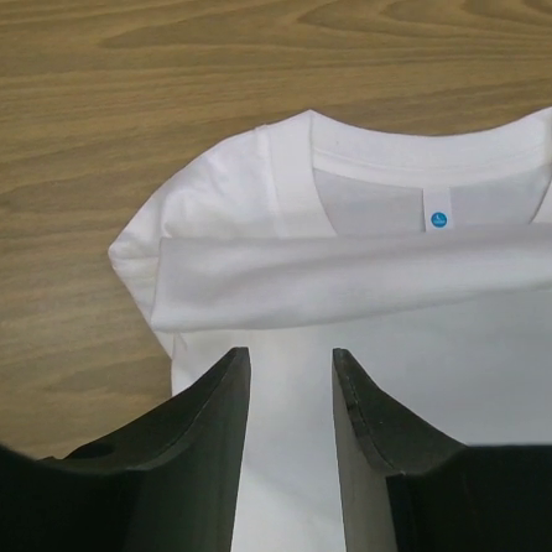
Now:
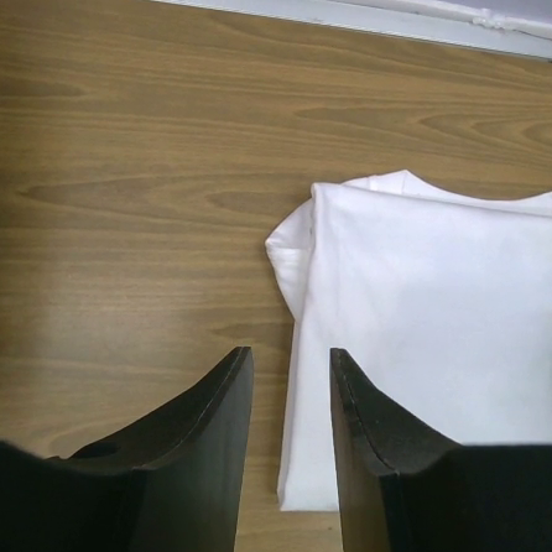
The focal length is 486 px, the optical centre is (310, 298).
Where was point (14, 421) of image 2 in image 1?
out of view
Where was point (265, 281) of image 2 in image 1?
[108, 305]
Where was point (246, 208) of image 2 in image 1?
[56, 205]
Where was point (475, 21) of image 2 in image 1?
out of view
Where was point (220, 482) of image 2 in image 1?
on the gripper
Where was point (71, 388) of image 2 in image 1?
out of view
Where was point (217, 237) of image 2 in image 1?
[20, 256]
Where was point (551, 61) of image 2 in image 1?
out of view
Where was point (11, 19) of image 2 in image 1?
out of view
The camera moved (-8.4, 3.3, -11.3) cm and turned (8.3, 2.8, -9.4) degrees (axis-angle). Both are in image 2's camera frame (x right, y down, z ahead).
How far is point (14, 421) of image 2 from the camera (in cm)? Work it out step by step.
Match in image 1: out of view, so can't triangulate
Estimated depth ~ 30.9 cm
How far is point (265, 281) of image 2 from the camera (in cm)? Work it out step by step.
Match in image 1: (108, 305)
Lens distortion: small
Without the rotation = (108, 305) rotated by (-8.3, -2.8, 9.4) degrees = (74, 340)
Disparity in x = 74 - 265 = -191 px
Pixels from centre = 74 - 310 = -236 px
Depth = (focal length * move right - pixels from centre * move ahead) / disparity = (486 * (-8.4) - (-236) * (-11.3)) / (-191) = (-4082.4 - 2666.8) / (-191) = -6749.2 / (-191) = 35.3 cm
